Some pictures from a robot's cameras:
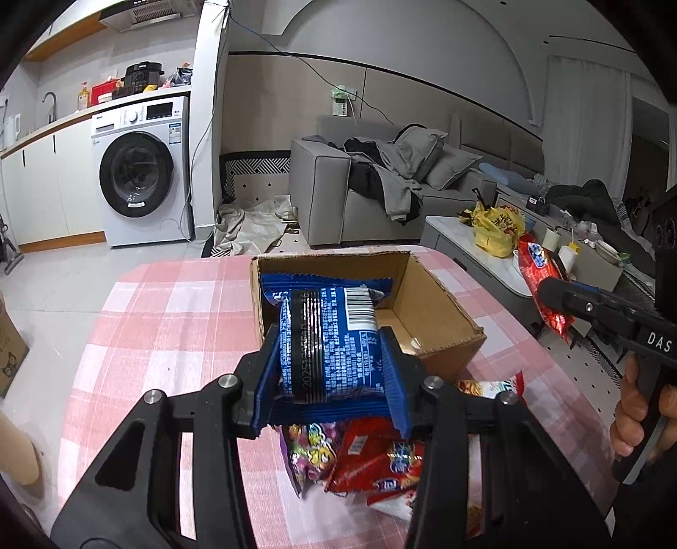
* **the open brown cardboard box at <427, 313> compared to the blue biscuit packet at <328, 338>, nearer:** blue biscuit packet
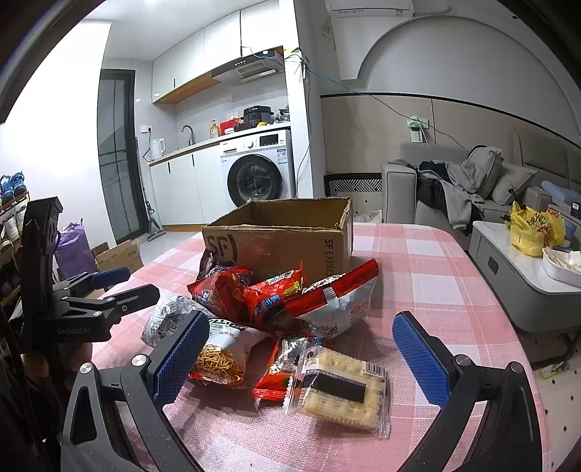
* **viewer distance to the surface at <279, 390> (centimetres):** 18.1
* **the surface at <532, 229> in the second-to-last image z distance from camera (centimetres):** 127.4
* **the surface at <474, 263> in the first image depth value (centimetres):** 100.9
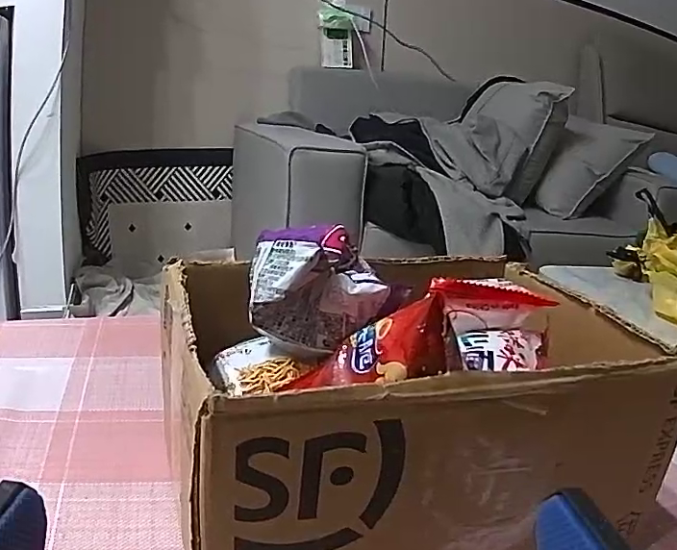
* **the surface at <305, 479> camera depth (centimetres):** 19.6
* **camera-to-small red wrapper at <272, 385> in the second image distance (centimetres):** 18.3
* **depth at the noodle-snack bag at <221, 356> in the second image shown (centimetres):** 17.5
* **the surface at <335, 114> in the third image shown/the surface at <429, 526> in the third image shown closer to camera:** surface at <429, 526> in the third image shown
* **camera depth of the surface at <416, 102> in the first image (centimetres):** 202.7
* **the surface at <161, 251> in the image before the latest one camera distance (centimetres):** 201.3
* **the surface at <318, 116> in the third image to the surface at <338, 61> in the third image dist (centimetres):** 24.6
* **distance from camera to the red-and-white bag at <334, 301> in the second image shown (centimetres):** 20.2
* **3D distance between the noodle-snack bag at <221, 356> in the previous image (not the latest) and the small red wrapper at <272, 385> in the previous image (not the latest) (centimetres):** 5.5
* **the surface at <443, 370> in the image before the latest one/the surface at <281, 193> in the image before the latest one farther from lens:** surface at <281, 193> in the image before the latest one
